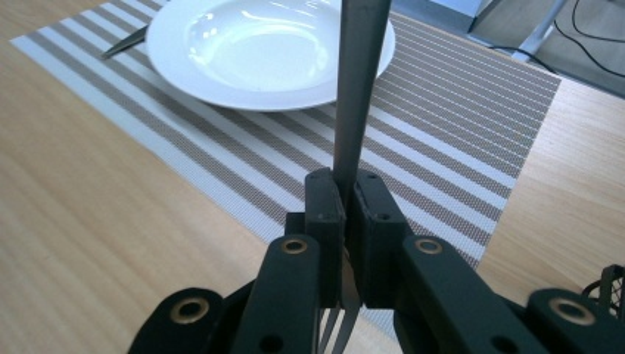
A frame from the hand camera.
[INFO] estimated depth of the surface at (186, 75) (cm): 24.3
[INFO] less depth (the surface at (581, 170) vs the surface at (571, 30)): surface at (581, 170)
[INFO] camera depth of the surface at (381, 92) (cm): 28.7
[INFO] the surface at (588, 185) depth (cm): 23.6
[INFO] sensor-to-surface at (369, 140) distance (cm): 25.2
[INFO] the surface at (261, 192)–the surface at (571, 30) distance (cm): 210.0
